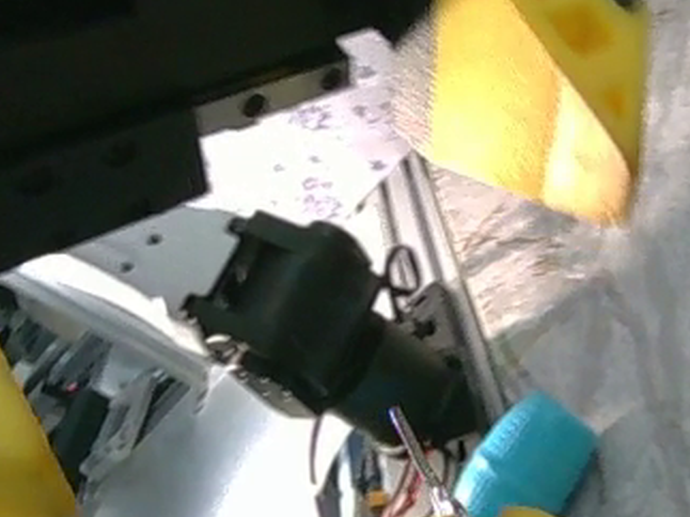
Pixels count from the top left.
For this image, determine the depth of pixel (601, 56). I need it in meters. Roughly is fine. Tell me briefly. Roughly 0.13 metres.
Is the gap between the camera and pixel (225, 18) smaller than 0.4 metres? Yes.
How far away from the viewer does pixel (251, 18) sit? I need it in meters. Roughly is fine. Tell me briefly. I'd say 0.17 metres.
